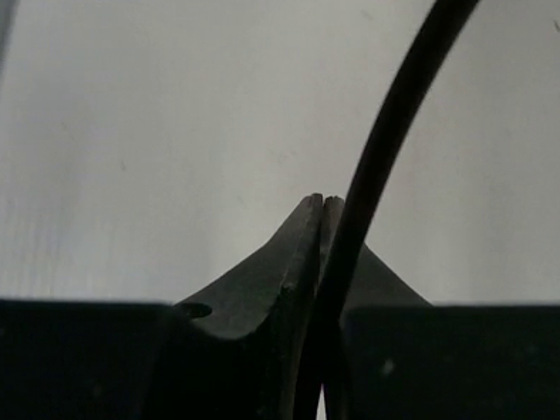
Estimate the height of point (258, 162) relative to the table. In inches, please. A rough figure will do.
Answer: 0
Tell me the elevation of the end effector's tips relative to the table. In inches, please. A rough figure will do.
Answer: 7
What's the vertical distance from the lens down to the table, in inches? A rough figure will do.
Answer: 12
